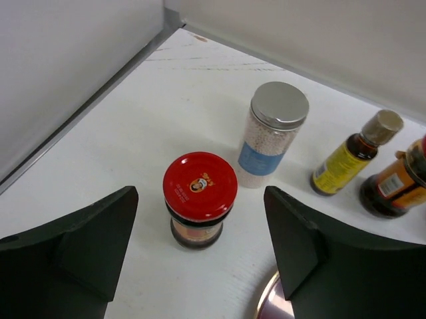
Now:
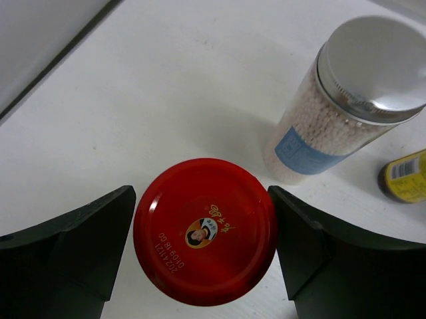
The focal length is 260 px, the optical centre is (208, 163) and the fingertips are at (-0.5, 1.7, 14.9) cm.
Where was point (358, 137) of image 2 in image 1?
[277, 140]
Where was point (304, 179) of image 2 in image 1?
[262, 180]
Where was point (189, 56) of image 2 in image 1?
[174, 108]
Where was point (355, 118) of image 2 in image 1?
[274, 129]
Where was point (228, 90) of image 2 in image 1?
[204, 129]
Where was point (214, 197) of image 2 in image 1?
[205, 169]
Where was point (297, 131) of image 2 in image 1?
[247, 143]
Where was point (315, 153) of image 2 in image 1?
[259, 155]
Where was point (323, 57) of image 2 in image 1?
[254, 102]
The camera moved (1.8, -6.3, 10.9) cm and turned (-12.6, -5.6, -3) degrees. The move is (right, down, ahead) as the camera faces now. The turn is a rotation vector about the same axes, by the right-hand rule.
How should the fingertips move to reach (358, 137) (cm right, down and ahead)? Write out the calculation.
In image 1: (277, 140)
Lens distortion: small
With the camera's turn undone = (277, 140) rotated by (12.6, 5.6, 3) degrees = (312, 83)
Shift in y = 83 - 137 = -54 px
Pixels from centre = 83 - 163 = -80 px
Depth = (focal length · move down - pixels from centre · move ahead) / shift = (260 · (-6.3) - (-80) · 10.9) / (-54) = (-1638 - (-872)) / (-54) = -766 / (-54) = 14.2 cm
Right of the camera = (x - centre x) · depth / focal length = (358 - 208) · 14.2 / 260 = 8.2 cm
Down from the camera = (y - centre y) · depth / focal length = (137 - 163) · 14.2 / 260 = -1.4 cm
Offset = (right, down, depth) - fingertips = (8.2, -1.4, 14.2) - (-0.5, 1.7, 14.9) = (8.7, -3.1, -0.7) cm
If I closed now, would that point be between the fingertips? no
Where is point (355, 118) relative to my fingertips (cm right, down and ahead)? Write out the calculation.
In image 1: (274, 129)
Lens distortion: small
With the camera's turn undone = (274, 129) rotated by (12.6, 5.6, 3) degrees = (310, 71)
Shift in y = 71 - 118 = -47 px
Pixels from centre = 71 - 163 = -92 px
Depth = (focal length · move down - pixels from centre · move ahead) / shift = (260 · (-6.3) - (-92) · 10.9) / (-47) = (-1638 - (-1002.8)) / (-47) = -635.2 / (-47) = 13.5 cm
Right of the camera = (x - centre x) · depth / focal length = (355 - 208) · 13.5 / 260 = 7.6 cm
Down from the camera = (y - centre y) · depth / focal length = (118 - 163) · 13.5 / 260 = -2.3 cm
Offset = (right, down, depth) - fingertips = (7.6, -2.3, 13.5) - (-0.5, 1.7, 14.9) = (8.1, -4.0, -1.4) cm
If I closed now, would that point be between the fingertips? no
